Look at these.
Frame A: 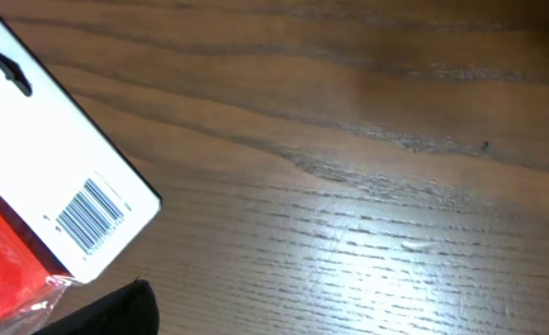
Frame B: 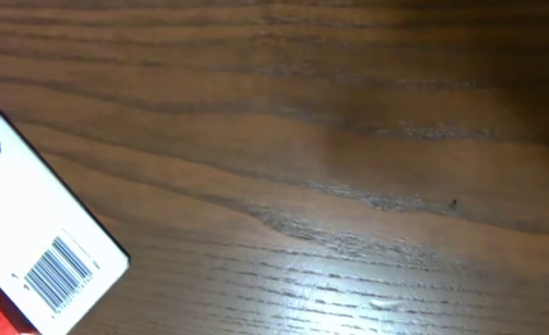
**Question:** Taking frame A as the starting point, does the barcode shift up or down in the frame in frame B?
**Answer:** Down

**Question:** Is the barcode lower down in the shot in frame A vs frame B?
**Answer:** No

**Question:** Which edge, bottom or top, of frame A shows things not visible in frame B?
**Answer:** Bottom

